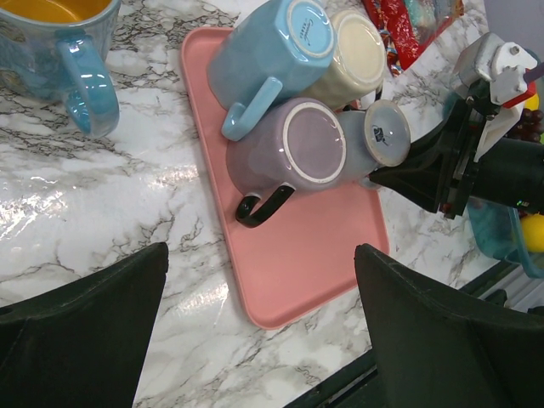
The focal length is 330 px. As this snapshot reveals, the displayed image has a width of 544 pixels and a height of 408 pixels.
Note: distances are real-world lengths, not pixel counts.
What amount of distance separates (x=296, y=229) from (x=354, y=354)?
17.9cm

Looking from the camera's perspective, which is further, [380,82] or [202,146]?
[380,82]

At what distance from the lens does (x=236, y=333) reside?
0.33 metres

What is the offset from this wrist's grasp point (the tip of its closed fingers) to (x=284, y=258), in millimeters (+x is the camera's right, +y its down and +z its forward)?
(17, 36, 213)

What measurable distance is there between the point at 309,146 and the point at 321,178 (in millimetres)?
29

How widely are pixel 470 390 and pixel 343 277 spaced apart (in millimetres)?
348

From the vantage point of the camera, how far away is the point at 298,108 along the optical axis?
0.904ft

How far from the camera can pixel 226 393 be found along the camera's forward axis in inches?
12.54

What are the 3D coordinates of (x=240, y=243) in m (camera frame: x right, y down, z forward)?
(-0.034, 0.035, 0.334)

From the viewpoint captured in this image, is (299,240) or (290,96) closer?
(290,96)

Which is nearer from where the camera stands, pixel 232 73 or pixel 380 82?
pixel 232 73

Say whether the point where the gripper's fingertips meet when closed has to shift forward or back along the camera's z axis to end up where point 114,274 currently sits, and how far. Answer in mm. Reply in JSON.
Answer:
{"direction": "back", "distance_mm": 46}

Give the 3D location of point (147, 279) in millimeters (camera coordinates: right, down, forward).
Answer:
(-48, 27, 126)

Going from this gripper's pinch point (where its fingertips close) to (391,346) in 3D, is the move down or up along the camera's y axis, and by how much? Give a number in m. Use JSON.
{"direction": "down", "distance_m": 0.025}

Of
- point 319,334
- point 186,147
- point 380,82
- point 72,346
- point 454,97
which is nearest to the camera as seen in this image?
point 72,346

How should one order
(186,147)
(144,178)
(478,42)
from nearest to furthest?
(478,42) → (144,178) → (186,147)

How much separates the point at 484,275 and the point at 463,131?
17.36 inches

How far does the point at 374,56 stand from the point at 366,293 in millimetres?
285

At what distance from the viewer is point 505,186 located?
0.27 meters

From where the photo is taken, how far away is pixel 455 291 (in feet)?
0.29

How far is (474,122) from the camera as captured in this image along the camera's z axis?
261mm

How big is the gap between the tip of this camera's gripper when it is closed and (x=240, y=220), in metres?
0.16

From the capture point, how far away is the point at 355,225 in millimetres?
423

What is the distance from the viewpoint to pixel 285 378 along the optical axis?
355 millimetres

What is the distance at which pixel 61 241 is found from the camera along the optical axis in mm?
255

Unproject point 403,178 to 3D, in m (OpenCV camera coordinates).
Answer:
(0.132, -0.030, 0.341)
